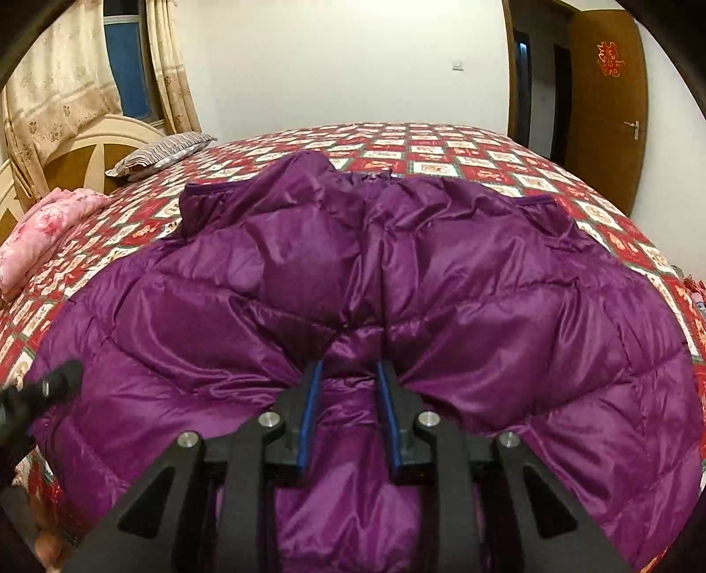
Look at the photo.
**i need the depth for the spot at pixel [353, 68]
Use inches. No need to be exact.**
58

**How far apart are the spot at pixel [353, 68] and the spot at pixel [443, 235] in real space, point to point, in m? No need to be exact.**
2.17

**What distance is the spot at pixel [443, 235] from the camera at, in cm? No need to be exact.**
13

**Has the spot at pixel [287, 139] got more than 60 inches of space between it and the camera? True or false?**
False

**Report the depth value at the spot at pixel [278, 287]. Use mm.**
120

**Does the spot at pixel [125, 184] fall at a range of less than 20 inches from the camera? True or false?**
False

